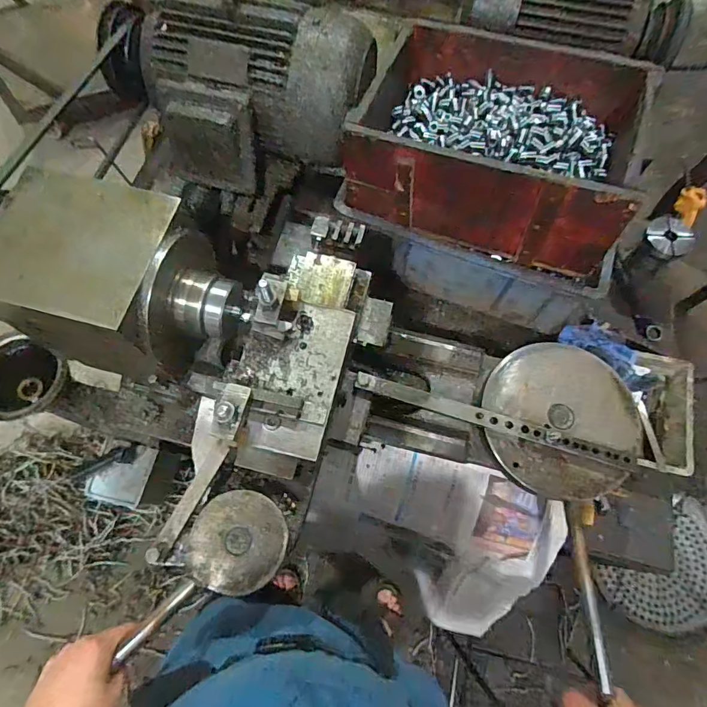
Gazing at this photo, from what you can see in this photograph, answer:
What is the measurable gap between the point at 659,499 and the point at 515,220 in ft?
1.507

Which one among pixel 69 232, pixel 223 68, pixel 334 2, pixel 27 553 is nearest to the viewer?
pixel 69 232

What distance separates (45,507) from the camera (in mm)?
1175

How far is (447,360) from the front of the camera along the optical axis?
1.965 feet

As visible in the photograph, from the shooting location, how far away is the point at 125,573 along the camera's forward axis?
1.243 meters

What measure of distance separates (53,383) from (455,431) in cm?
57.6

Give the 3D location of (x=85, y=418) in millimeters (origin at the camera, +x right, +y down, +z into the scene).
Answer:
(-418, 102, 705)

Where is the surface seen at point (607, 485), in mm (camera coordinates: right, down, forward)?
(295, 153, 524)

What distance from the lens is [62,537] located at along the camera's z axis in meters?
1.207

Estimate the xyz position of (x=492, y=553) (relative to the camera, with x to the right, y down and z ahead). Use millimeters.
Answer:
(199, 288, 648)

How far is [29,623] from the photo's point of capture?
3.920ft

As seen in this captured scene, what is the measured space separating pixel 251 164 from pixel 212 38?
0.520 ft

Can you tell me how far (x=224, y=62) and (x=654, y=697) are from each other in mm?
1769

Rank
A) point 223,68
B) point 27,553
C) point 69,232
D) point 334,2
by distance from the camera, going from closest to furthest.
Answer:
point 69,232, point 223,68, point 334,2, point 27,553

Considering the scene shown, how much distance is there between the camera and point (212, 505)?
1.565 ft

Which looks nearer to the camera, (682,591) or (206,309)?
(206,309)

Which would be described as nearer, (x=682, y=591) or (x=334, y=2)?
(x=334, y=2)

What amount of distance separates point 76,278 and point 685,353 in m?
2.154

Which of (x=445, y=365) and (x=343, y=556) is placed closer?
(x=445, y=365)

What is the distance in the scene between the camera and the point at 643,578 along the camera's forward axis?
127.5 centimetres

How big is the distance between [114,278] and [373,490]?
428 millimetres

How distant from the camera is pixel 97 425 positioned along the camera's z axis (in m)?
0.716

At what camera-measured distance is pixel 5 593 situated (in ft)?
3.958
